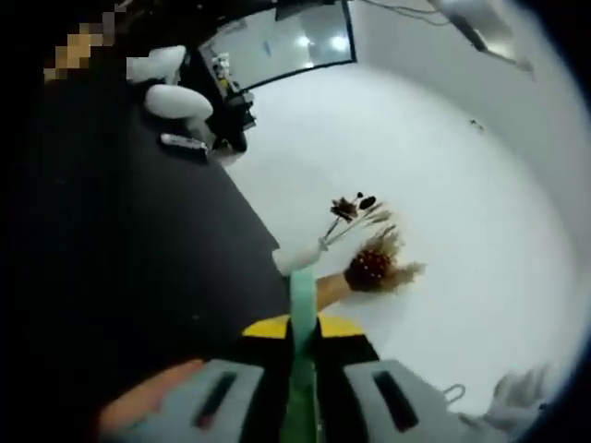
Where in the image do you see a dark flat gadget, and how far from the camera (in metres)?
(185, 143), 0.182 metres

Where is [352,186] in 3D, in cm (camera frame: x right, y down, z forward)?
(19.6, -15.1, 77.0)

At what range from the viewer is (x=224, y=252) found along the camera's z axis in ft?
0.71

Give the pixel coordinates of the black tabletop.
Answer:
(138, 277)

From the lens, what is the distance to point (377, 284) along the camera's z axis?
17.25 inches

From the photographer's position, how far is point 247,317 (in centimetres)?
19.1

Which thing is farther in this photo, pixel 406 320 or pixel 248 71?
pixel 248 71

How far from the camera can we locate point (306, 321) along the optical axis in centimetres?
8.9

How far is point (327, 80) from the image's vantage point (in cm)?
147.5

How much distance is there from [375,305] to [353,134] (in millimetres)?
845

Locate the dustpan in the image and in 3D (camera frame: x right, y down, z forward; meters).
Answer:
(301, 305), at (-0.001, 0.040, 0.090)

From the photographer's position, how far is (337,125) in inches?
39.81

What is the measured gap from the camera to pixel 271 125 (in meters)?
1.15

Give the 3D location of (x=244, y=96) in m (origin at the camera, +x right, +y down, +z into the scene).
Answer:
(-0.309, -0.653, 0.805)

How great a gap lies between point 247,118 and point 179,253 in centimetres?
100.6

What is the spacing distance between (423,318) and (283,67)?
239.0cm

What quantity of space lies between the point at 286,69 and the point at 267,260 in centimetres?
217.5

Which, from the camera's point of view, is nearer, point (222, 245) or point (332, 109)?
point (222, 245)

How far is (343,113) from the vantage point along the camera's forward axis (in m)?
1.08

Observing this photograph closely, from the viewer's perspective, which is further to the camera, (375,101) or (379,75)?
(379,75)
